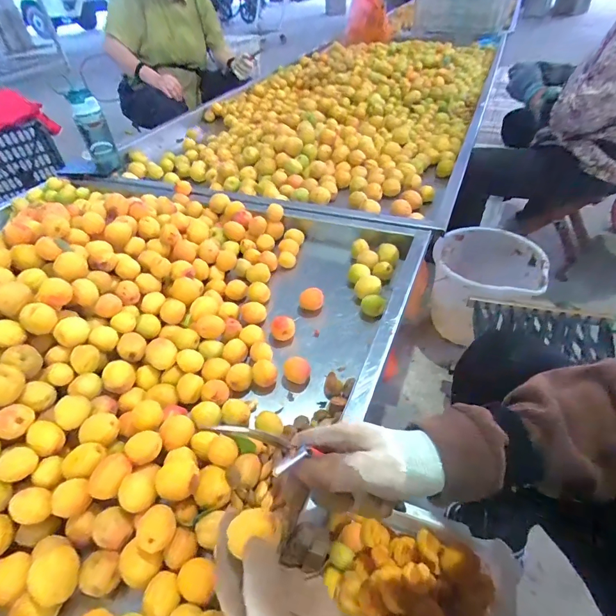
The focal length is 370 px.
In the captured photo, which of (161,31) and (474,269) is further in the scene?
(161,31)

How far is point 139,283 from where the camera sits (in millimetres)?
606

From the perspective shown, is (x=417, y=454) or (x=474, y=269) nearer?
(x=417, y=454)

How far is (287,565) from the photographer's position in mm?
301

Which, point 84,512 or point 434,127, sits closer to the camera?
point 84,512

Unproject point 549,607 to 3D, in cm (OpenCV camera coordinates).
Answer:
(40.2, 50.0, 62.3)

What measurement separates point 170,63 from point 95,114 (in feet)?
2.283

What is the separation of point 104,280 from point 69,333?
10.8 centimetres

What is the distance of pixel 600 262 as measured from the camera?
1195 millimetres

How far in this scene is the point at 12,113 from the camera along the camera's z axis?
140.0cm

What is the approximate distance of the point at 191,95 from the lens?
63.23 inches

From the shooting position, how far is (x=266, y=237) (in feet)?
2.557

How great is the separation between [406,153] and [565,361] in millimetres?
635

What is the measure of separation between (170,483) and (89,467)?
9.4cm

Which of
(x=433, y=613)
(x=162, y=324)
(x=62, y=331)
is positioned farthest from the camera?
(x=162, y=324)

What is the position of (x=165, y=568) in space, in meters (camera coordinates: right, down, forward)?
(-0.140, 0.256, 0.367)

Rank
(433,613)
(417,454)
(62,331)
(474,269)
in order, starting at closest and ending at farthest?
1. (417,454)
2. (433,613)
3. (62,331)
4. (474,269)

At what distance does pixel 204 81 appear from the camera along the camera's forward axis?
5.164ft

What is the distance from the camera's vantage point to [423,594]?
443 millimetres

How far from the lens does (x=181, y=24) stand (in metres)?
1.369

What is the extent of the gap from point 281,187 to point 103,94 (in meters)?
1.916

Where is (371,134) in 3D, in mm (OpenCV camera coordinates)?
(183, -500, 1074)

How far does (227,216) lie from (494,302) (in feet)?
1.987
